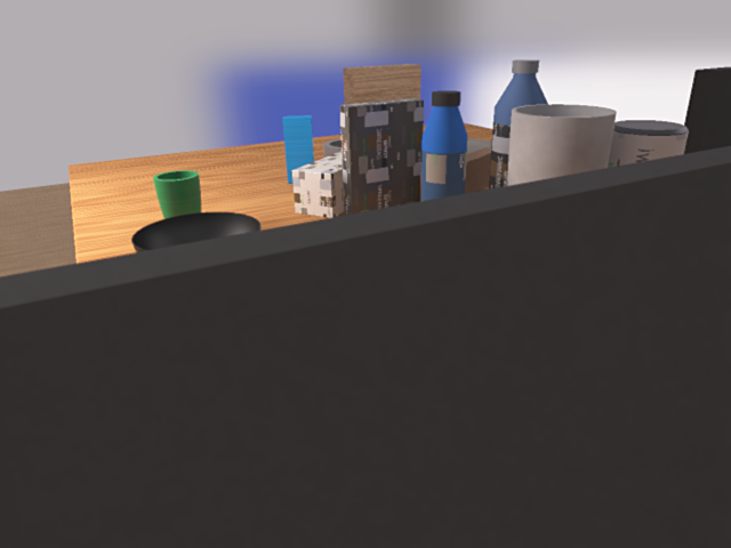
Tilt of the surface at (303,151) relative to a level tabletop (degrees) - 90 degrees
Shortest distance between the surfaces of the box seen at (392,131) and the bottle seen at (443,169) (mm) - 55mm
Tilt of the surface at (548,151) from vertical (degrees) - 1 degree
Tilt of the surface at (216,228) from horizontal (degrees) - 60 degrees
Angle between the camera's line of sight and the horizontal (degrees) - 24 degrees
